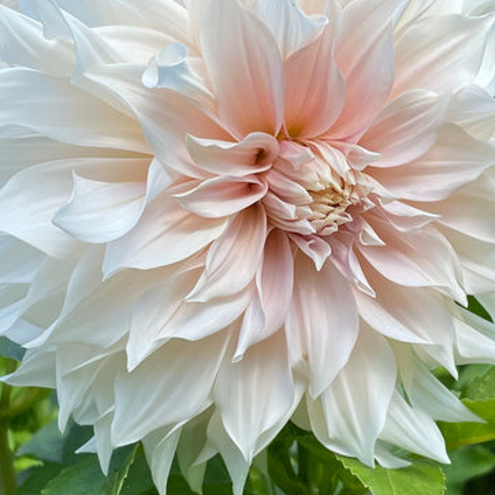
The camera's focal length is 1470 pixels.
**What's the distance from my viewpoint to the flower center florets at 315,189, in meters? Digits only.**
0.46

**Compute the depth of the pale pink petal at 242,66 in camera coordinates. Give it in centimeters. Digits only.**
45

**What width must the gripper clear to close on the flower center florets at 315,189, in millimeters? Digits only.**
34

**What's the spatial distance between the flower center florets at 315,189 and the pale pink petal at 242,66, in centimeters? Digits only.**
4

